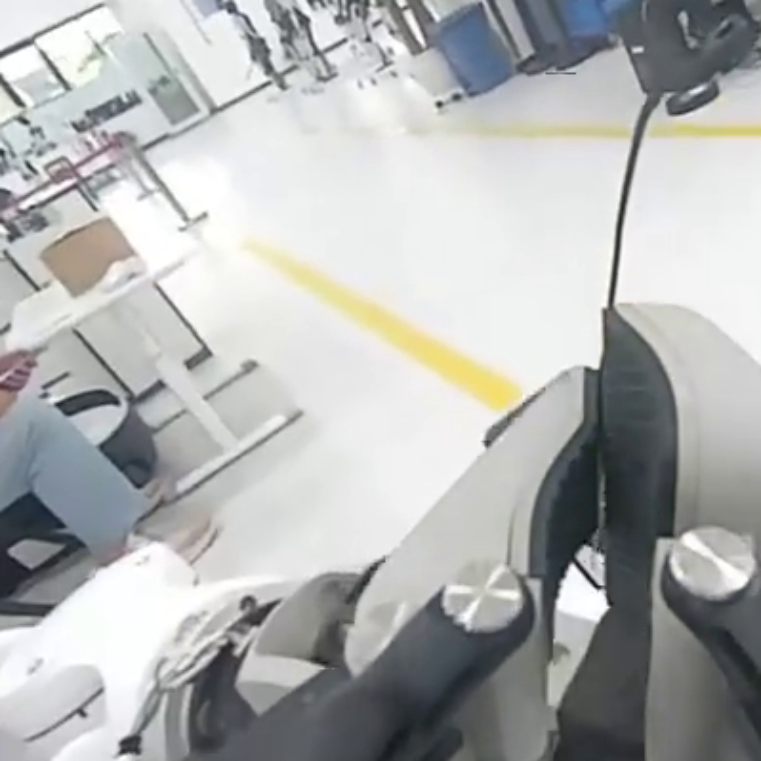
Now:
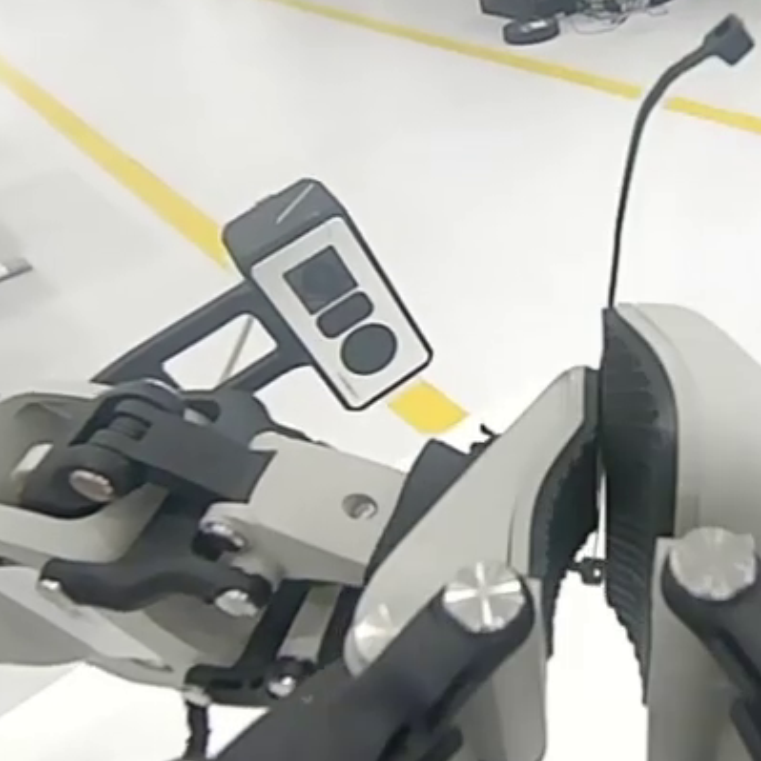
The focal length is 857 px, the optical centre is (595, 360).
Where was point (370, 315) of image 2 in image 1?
moved
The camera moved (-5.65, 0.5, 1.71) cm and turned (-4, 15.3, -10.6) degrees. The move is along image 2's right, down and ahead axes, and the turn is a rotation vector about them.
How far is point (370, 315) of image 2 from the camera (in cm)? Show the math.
Match in image 1: it moved, so can't triangulate
Estimated depth ~ 27.0 cm
